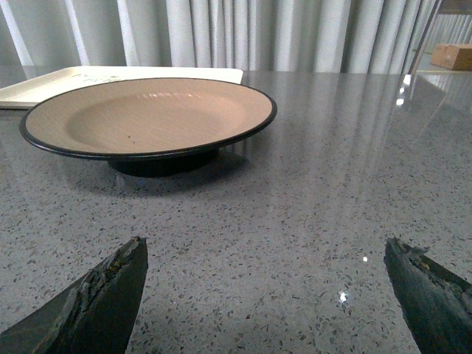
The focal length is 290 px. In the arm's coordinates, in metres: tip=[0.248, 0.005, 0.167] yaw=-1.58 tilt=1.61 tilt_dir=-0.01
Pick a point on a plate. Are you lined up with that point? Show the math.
Plate: at (128, 121)
Where the gripper would land if lowered straight down: (258, 351)
Error right in the image ≈ -0.127 m
Error up in the image ≈ 0.234 m
Image right, in the arm's axes = (cos(yaw), sin(yaw)) = (cos(-1.58), sin(-1.58)) = (-0.009, -1.000)
Image up, in the arm's axes = (-sin(yaw), cos(yaw)) = (1.000, -0.009)
Move = error right * image right + error up * image up = -0.127 * (-0.009, -1.000) + 0.234 * (1.000, -0.009) = (0.235, 0.125) m
Target = tip + move = (0.248, 0.005) + (0.235, 0.125) = (0.483, 0.130) m
Distance to move = sqrt(0.235^2 + 0.125^2) = 0.266 m
Lined up (within 0.02 m)? 0.266 >= 0.02, so no
